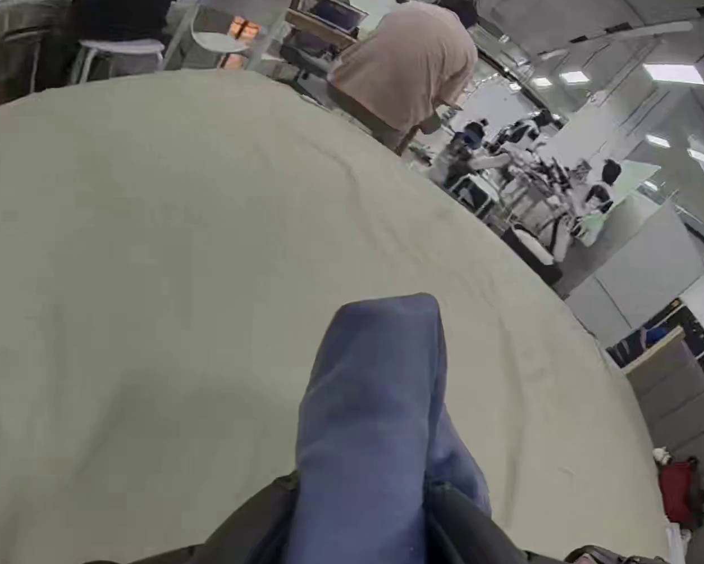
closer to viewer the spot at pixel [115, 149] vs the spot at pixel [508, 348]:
the spot at pixel [115, 149]
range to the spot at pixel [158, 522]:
0.106 m
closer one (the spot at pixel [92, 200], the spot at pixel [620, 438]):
the spot at pixel [92, 200]
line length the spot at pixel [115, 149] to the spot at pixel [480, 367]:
0.512 m
